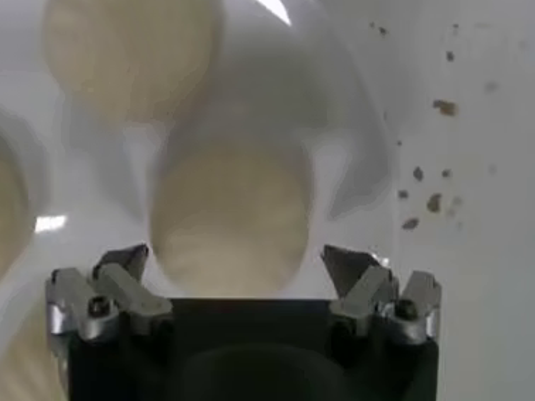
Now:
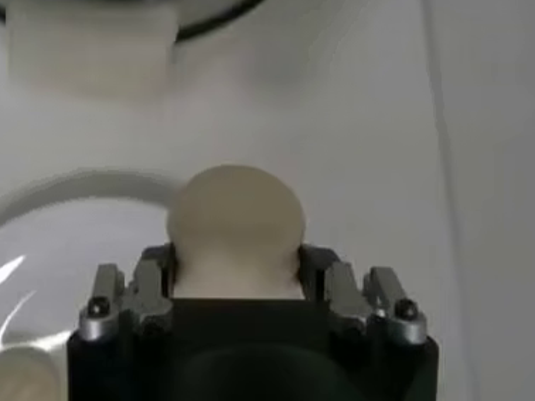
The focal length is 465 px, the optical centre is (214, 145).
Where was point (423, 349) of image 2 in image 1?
on the gripper
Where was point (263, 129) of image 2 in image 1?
out of view
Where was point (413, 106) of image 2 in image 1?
out of view
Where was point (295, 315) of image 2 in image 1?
on the gripper
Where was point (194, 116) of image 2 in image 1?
out of view
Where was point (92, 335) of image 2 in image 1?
on the gripper
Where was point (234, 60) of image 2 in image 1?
out of view
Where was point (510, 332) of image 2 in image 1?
out of view
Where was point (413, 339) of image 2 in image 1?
on the gripper
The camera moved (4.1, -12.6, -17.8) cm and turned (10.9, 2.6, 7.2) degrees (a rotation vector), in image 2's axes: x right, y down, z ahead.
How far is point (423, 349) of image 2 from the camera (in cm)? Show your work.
Same point in image 1: it moves with the camera, so can't triangulate
Depth ~ 14.2 cm
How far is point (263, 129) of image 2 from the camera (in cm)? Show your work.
Same point in image 1: out of view, so can't triangulate
Depth ~ 46.5 cm
